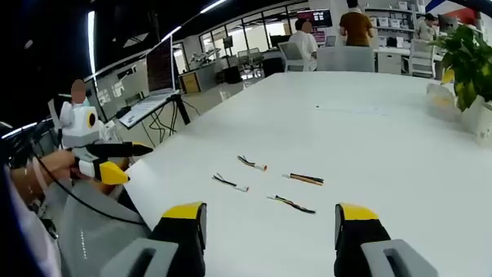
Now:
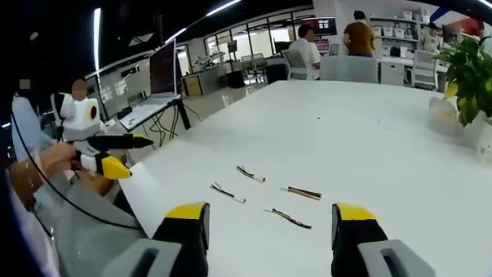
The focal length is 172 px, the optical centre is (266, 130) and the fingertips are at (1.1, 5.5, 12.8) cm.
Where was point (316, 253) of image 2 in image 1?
[320, 238]
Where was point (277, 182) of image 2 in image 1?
[279, 170]
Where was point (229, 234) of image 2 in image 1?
[232, 223]
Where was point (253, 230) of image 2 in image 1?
[256, 218]
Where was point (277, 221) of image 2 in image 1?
[280, 207]
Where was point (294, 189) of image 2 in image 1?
[296, 175]
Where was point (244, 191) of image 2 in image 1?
[246, 180]
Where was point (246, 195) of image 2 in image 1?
[249, 184]
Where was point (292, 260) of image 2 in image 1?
[296, 246]
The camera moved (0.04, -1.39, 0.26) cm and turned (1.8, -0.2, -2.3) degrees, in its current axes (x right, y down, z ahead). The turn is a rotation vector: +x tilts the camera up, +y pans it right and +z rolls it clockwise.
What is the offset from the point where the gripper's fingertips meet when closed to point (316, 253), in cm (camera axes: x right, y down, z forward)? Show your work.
Same point in image 1: (320, 238)
Lens distortion: too large to triangulate
Depth: about 20.0 cm
Right of the camera: about 7.3 cm
Down from the camera: about 18.2 cm
From the fingertips = (right, down, depth) - fingertips = (7.3, 18.2, 20.0) - (1.1, 5.5, 12.8) = (6.2, 12.7, 7.2) cm
Is that point where the fingertips would close? no
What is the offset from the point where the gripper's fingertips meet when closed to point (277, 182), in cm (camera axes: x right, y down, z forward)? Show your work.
Same point in image 1: (279, 170)
Lens distortion: small
Without the rotation = (279, 170) rotated by (-1.8, 0.2, 2.3) degrees = (278, 176)
Parallax in y = 176 - 182 = -6 px, too small to triangulate
Depth: about 35.9 cm
Right of the camera: about 2.4 cm
Down from the camera: about 11.1 cm
From the fingertips = (right, down, depth) - fingertips = (2.4, 11.1, 35.9) - (1.1, 5.5, 12.8) = (1.3, 5.6, 23.1) cm
Is that point where the fingertips would close? no
